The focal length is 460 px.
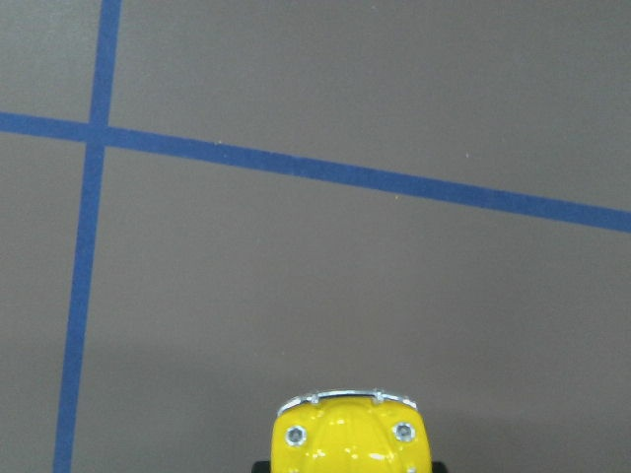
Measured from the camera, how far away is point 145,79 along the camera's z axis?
235 millimetres

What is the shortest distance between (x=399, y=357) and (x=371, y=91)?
0.137 metres

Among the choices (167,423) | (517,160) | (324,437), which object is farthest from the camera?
(167,423)

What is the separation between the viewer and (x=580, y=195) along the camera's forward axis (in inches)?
8.97

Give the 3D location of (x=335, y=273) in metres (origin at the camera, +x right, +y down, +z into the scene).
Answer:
(0.011, 0.018, 0.238)

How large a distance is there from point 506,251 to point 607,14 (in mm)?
125

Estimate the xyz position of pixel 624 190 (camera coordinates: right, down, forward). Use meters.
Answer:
(0.153, -0.024, 0.226)

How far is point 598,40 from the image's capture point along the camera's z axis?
0.221 m

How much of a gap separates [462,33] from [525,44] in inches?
1.22

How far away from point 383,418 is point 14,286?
0.216m

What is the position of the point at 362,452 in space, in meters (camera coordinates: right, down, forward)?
(0.014, 0.062, 0.132)

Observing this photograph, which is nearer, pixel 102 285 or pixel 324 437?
pixel 324 437

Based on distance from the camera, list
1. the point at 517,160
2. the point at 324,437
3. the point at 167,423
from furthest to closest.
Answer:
the point at 167,423
the point at 517,160
the point at 324,437

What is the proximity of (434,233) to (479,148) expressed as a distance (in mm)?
48

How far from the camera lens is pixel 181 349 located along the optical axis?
0.246m

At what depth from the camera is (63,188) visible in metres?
0.243

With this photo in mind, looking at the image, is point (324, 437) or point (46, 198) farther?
point (46, 198)

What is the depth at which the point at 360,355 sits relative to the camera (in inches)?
9.46

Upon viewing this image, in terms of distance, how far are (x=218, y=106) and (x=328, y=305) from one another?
4.63 inches

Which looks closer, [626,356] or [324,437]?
[324,437]

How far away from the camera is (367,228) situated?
23.5cm

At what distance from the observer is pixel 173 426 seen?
0.819 feet

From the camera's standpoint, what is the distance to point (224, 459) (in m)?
0.250
